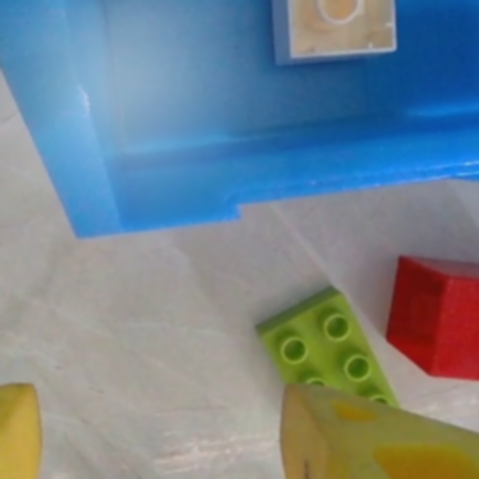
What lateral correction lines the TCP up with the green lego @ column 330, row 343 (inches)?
Right by 2.3in.
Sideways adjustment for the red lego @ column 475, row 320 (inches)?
Right by 3.8in.
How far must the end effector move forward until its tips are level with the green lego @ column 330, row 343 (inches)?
Around 3.3in.
